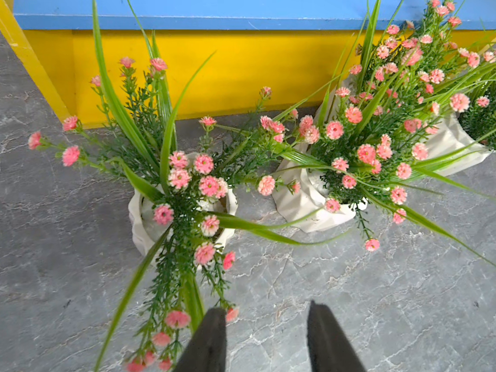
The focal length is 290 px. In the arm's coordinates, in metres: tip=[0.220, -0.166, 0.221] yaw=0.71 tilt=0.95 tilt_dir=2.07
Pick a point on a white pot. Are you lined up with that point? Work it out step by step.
White pot: at (450, 139)
Going straight down, the gripper lands at: (199, 314)
Offset right in the image ≈ 0.279 m
Offset up in the image ≈ 0.178 m
Image right, in the arm's axes = (cos(yaw), sin(yaw)) = (cos(0.71), sin(0.71)) = (0.758, 0.652)
Image up, in the arm's axes = (-sin(yaw), cos(yaw)) = (-0.652, 0.758)
Move = offset right · image right + offset up · image up = 0.279 · (0.758, 0.652) + 0.178 · (-0.652, 0.758) = (0.095, 0.317) m
New position = tip + move = (0.220, -0.166) + (0.095, 0.317) = (0.315, 0.151) m
Length of the move = √(0.095² + 0.317²) = 0.331 m
Lined up (within 0.02 m)? 0.331 ≥ 0.02, so no
